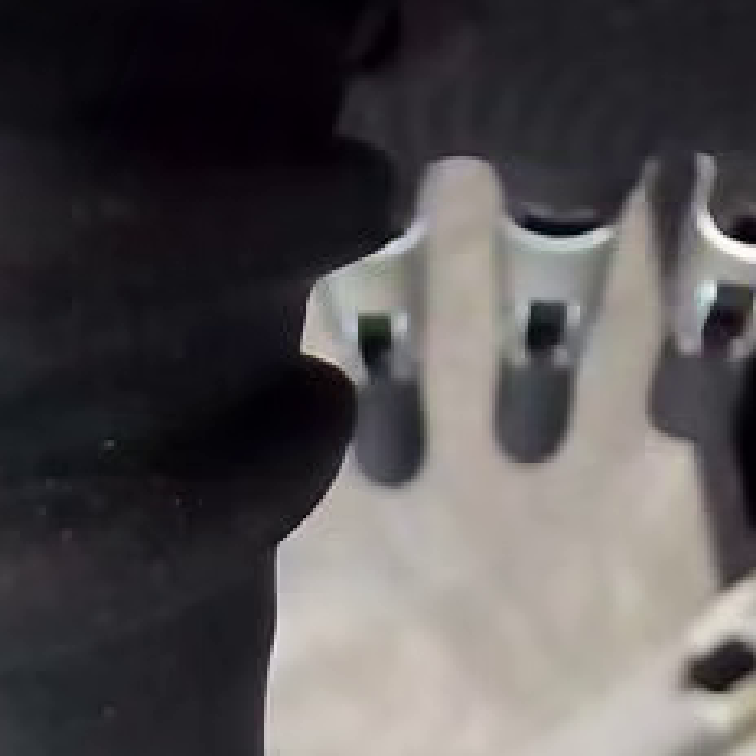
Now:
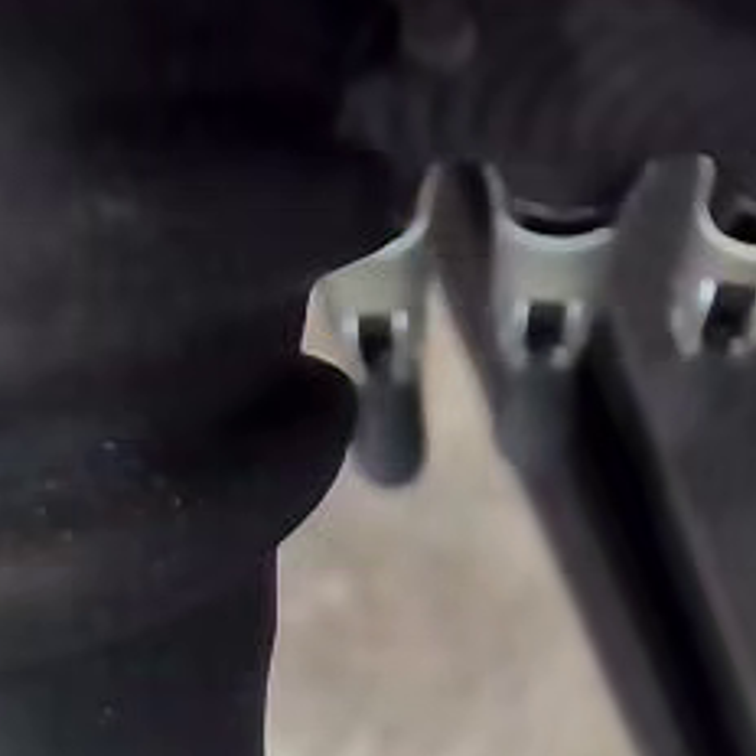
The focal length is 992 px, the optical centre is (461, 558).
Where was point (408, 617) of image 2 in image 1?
hidden
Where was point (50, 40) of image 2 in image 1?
on the gripper
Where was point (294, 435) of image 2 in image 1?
on the gripper
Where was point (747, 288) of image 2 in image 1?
on the gripper
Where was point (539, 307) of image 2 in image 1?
on the gripper
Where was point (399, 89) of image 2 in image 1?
on the gripper
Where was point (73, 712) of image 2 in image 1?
on the gripper
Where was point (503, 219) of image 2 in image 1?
on the gripper
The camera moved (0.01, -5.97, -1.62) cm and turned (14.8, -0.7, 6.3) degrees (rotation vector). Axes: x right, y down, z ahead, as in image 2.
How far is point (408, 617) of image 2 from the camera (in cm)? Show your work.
Match in image 1: hidden, so can't triangulate
Depth by eye: about 22.6 cm
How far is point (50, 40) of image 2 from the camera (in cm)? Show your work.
Match in image 1: it moves with the camera, so can't triangulate
Depth by eye: about 4.4 cm
